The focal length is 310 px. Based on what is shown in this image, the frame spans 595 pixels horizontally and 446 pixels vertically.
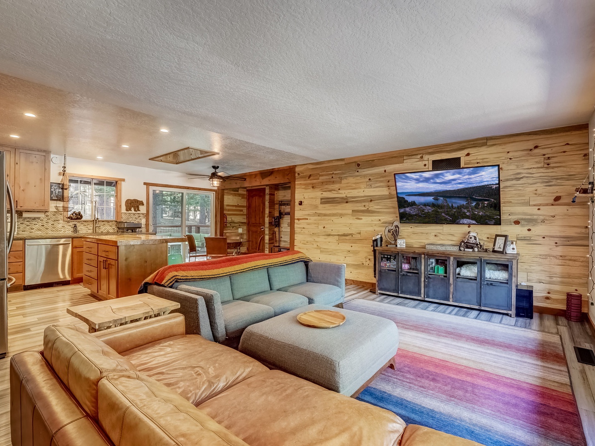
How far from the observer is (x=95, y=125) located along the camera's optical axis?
13.8ft

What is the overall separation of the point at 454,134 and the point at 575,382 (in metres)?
3.07

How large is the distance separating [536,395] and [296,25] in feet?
9.83

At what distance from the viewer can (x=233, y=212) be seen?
31.7 ft

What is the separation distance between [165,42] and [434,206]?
4166 millimetres

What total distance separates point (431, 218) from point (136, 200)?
6.44 m

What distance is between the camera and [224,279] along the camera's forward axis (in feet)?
10.5

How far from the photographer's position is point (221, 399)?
1398 mm

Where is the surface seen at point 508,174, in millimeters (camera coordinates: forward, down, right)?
(4167, -686, 2956)

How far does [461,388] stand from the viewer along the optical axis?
7.35ft

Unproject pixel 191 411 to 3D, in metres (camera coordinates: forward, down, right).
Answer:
(0.87, 0.52, -0.29)

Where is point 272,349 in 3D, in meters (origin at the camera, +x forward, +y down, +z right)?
(2.10, 0.86, -0.16)

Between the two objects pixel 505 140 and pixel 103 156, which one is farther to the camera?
pixel 103 156

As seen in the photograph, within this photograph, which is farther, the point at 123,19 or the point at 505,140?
the point at 505,140

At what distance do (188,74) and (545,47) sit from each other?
2.64 metres

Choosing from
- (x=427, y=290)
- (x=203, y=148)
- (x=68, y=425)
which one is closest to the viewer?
(x=68, y=425)

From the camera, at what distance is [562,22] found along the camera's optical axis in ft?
5.81

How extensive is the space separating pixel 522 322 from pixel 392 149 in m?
3.07

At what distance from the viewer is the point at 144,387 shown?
0.94 metres

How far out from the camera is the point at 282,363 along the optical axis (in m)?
2.03

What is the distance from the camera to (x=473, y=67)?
2310 mm

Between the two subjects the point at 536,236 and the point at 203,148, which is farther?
the point at 203,148

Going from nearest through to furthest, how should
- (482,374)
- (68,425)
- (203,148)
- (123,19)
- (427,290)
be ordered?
(68,425)
(123,19)
(482,374)
(427,290)
(203,148)
